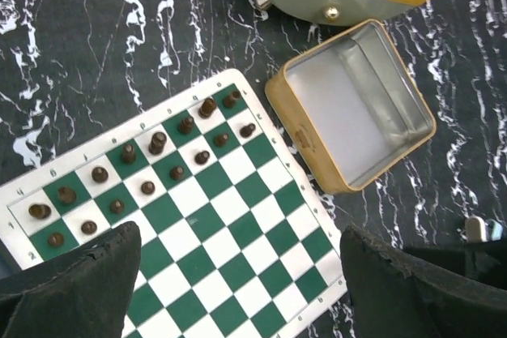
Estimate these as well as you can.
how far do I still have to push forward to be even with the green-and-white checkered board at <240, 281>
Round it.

roughly 10 centimetres

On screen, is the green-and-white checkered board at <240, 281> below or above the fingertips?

below

